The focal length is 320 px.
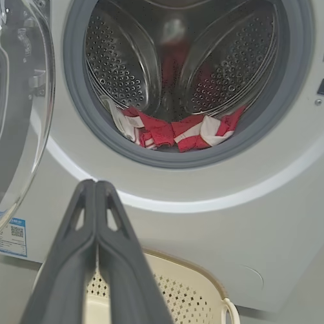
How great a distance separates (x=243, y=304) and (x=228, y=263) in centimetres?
10.5

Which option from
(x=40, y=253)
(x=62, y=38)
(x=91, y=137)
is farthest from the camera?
(x=40, y=253)

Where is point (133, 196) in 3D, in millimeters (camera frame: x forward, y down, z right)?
(519, 58, -45)

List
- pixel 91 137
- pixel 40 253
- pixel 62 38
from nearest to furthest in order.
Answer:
pixel 62 38 < pixel 91 137 < pixel 40 253

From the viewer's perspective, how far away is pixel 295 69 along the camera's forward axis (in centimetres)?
41.8

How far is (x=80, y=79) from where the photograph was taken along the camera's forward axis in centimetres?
42.5

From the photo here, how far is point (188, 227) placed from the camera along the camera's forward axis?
1.728 feet

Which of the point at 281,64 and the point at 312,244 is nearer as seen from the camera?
the point at 281,64

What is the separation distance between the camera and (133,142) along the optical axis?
487 millimetres

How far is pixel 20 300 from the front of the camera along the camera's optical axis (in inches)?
21.11

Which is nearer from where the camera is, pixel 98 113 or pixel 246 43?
pixel 98 113

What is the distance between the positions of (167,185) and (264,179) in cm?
13.7

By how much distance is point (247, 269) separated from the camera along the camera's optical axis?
0.571m

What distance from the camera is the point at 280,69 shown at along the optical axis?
42.8cm

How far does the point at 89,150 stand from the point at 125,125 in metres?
0.069

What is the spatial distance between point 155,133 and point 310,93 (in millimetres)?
209

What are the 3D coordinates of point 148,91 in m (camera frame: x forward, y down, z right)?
(0.676, -0.148, -0.025)

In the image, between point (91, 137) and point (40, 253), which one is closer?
point (91, 137)

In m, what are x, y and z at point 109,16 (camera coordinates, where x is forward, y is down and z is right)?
(0.572, -0.273, -0.093)

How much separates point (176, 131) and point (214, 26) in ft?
0.848

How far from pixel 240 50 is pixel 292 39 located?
28.7cm

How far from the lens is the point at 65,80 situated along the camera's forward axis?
1.392 feet

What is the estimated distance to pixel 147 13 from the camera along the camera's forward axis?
23.49 inches
